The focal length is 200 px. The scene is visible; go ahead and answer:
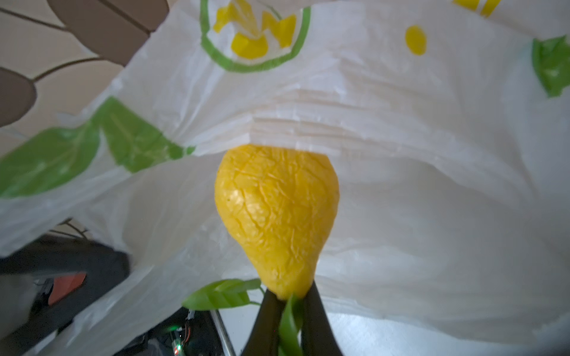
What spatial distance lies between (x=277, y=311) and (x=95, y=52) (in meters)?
0.48

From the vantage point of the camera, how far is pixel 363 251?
0.698 feet

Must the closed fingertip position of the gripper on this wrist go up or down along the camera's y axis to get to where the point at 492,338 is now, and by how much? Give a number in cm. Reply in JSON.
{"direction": "down", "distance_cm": 6.7}

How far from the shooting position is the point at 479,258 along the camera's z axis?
0.16 metres

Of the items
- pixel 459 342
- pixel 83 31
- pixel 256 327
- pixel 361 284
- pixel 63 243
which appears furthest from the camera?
pixel 83 31

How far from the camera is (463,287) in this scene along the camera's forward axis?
6.50 inches

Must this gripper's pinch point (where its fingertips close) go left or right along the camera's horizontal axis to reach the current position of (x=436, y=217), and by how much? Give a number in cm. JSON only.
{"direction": "right", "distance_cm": 13.4}

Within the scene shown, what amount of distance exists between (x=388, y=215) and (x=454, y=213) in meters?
0.05

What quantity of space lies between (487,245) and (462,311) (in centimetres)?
5.5

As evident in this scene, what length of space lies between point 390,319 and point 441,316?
41 millimetres

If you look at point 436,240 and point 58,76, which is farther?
point 58,76

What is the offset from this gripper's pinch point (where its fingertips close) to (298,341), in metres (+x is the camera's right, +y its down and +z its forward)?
(0.003, 0.001, -0.029)

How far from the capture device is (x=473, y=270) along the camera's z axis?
0.537 ft

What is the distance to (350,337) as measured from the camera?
0.20 metres

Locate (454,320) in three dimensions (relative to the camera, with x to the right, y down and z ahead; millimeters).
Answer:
(134, 113, 164)

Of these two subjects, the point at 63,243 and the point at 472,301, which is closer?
the point at 63,243

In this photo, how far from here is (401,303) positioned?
0.19m

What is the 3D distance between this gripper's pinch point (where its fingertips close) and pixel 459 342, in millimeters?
169

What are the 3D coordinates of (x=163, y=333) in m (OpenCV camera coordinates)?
(-0.184, 0.215, 0.286)

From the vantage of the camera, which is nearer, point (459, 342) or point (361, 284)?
point (459, 342)

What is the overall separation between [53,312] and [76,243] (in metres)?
0.03

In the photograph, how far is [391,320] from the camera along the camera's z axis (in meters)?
0.19

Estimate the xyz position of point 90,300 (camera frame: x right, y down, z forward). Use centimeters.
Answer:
(-9.9, 5.8, 9.8)

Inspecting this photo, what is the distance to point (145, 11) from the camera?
0.34m

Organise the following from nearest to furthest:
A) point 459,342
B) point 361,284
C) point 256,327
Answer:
point 256,327
point 459,342
point 361,284

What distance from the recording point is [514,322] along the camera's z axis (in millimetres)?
146

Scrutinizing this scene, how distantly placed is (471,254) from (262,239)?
0.621 ft
